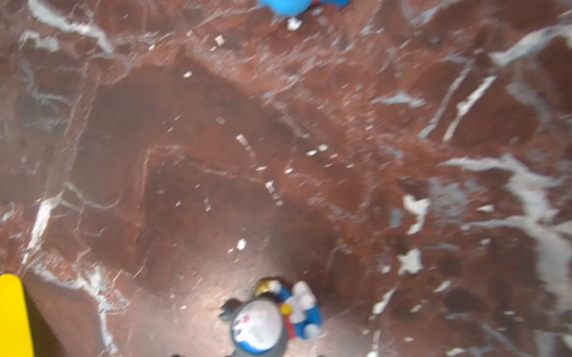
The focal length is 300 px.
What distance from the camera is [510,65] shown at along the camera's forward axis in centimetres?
15.2

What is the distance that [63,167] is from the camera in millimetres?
182

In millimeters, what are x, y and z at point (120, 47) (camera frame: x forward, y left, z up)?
(183, 106, 78)

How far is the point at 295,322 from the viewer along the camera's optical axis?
13.8cm

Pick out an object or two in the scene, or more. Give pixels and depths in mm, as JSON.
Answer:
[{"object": "grey-headed toy", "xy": [262, 326], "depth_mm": 133}]

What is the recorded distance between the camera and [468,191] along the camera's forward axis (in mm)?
149

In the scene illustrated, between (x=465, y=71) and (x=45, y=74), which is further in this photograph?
(x=45, y=74)

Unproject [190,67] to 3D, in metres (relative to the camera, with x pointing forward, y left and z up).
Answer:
(0.175, 0.057, 0.061)

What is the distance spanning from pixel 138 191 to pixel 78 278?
2.69 inches

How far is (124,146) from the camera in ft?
0.579

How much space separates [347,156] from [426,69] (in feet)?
0.170

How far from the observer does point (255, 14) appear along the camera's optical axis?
172mm

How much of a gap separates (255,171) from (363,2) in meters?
0.097

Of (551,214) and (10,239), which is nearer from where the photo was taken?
(551,214)

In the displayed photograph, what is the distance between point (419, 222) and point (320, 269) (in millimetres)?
51

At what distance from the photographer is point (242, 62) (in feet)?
0.559

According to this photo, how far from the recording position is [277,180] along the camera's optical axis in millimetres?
162

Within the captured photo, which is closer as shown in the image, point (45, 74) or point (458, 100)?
point (458, 100)
